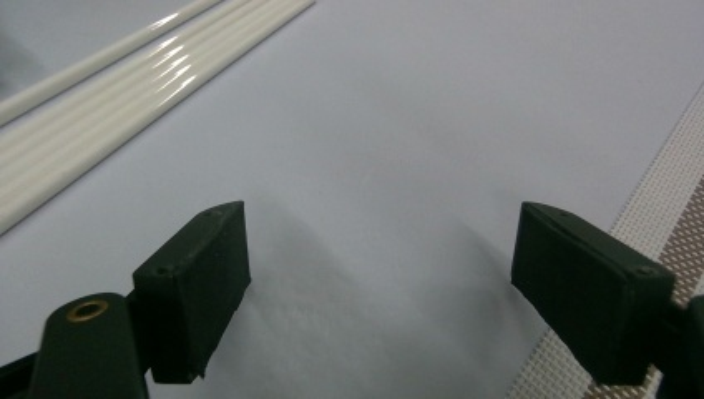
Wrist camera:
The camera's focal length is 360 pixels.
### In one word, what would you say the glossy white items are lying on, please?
Table

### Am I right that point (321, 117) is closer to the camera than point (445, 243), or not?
No.

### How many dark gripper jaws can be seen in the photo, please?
There are two dark gripper jaws.

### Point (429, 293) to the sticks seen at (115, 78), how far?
~5.5 inches.

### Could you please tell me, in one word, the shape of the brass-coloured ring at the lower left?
Round

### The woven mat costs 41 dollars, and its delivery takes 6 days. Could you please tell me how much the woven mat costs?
41 dollars

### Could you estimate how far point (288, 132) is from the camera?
~5.1 inches.

